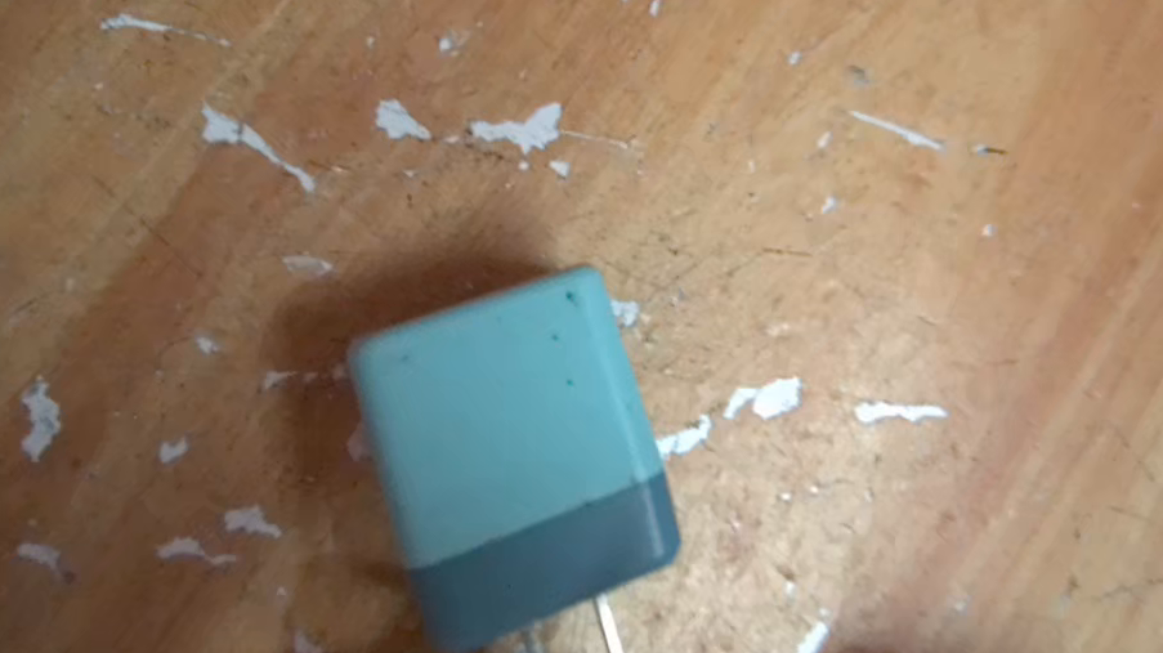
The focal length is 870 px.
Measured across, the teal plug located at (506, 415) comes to 3.9 cm.
